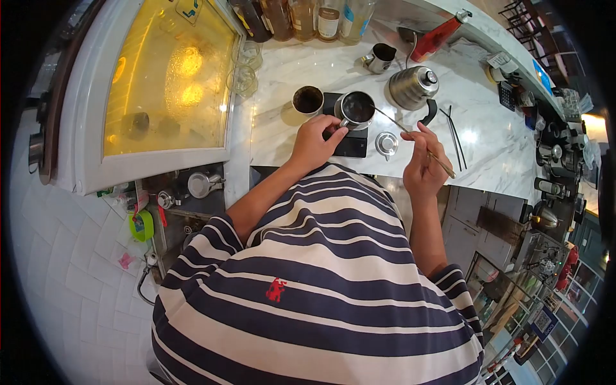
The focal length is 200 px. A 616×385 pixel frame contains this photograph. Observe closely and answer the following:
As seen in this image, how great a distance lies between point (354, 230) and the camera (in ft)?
0.843

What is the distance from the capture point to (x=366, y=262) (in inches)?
8.37

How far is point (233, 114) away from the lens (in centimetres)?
52.6

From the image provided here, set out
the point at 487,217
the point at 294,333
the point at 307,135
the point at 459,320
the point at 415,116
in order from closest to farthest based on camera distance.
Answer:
the point at 294,333
the point at 459,320
the point at 307,135
the point at 415,116
the point at 487,217

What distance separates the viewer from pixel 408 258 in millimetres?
235

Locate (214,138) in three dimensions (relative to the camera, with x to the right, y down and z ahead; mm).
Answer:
(-253, -159, 444)

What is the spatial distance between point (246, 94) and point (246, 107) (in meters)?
0.041

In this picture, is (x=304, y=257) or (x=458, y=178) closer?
(x=304, y=257)

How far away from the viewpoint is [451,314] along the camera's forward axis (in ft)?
0.581

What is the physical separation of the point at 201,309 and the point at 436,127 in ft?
2.432

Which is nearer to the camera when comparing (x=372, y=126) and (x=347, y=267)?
(x=347, y=267)

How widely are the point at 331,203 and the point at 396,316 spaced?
193 mm

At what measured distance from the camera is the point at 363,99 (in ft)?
1.202

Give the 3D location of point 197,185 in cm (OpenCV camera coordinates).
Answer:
(-32.0, -3.9, 48.1)

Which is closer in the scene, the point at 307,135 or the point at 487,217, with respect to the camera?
the point at 307,135

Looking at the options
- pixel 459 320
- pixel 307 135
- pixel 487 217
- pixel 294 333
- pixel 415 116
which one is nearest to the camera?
pixel 294 333

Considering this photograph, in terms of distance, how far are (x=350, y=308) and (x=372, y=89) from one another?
0.578 metres

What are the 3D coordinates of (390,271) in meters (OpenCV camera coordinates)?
(0.089, 0.082, 0.204)

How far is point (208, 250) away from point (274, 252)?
13.6 cm

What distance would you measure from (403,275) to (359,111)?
0.336 m

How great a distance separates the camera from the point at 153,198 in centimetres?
60.1

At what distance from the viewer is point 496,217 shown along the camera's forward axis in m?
0.816

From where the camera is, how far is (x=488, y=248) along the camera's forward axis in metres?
0.869
